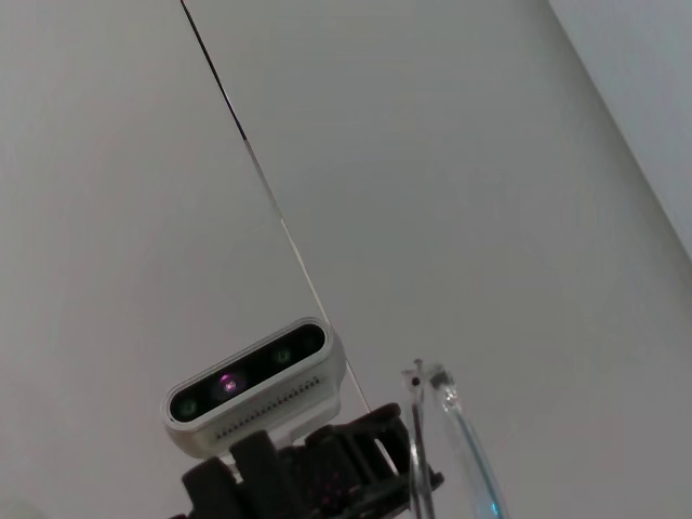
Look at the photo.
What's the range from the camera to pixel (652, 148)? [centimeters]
63.0

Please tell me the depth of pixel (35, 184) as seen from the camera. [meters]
0.637

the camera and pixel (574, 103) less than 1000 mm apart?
Yes.

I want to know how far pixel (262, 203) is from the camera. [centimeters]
64.3

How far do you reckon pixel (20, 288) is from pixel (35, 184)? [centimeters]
10.1

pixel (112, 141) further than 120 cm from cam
No.

